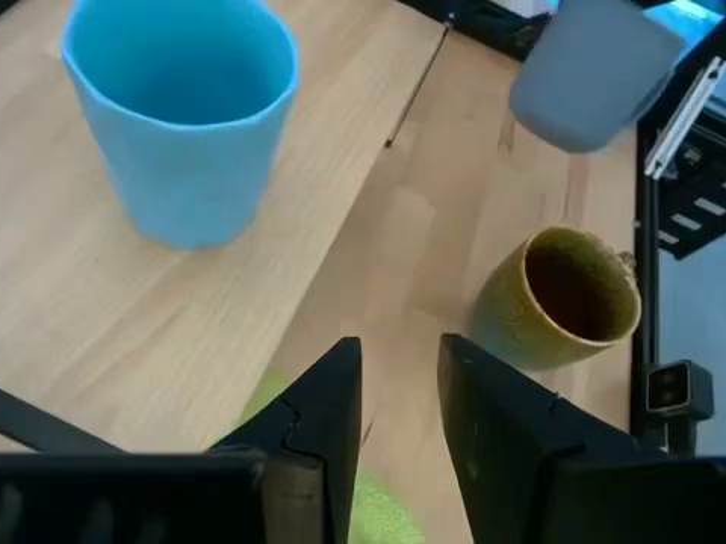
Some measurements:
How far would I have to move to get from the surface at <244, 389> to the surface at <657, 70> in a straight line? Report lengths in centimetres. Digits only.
31.1
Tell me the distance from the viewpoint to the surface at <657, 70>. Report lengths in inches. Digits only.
12.2
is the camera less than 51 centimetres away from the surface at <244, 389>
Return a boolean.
True
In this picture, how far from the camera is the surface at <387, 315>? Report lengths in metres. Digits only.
0.436
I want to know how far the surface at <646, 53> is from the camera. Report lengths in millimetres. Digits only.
300
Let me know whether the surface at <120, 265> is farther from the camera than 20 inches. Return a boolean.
False
